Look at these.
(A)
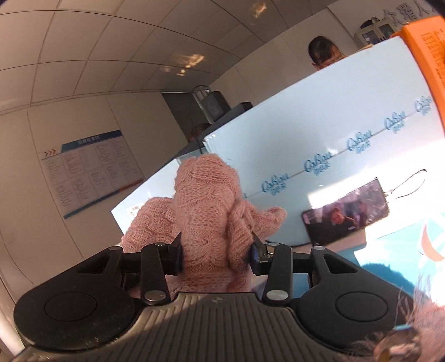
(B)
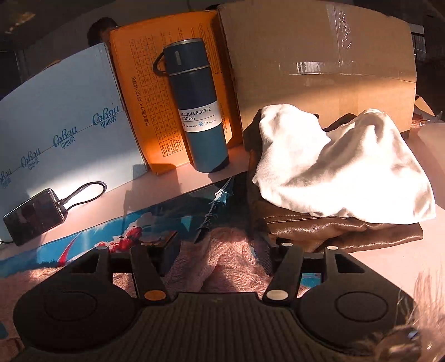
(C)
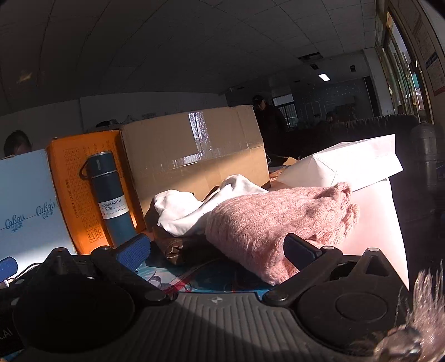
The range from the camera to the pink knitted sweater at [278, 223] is 22.0 cm.
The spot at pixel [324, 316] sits 4.3 cm from the camera.
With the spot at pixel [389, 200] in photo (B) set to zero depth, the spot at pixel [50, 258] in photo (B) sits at 9.7 cm.
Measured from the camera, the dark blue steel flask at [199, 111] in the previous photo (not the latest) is 29.8 cm away.
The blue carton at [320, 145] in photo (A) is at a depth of 31.4 cm.
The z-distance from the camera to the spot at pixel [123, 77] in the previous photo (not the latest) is 28.6 cm.
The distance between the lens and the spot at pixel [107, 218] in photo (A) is 205.2 cm.
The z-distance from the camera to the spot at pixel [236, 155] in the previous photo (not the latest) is 39.4 cm.
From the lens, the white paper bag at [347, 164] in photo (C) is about 37.9 cm away.
